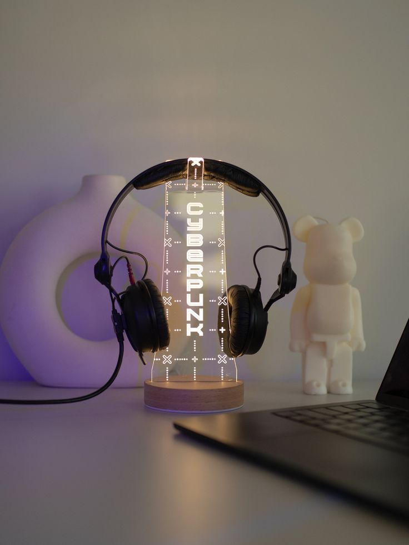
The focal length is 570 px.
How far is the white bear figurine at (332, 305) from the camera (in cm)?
93.6
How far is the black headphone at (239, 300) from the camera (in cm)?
77.8
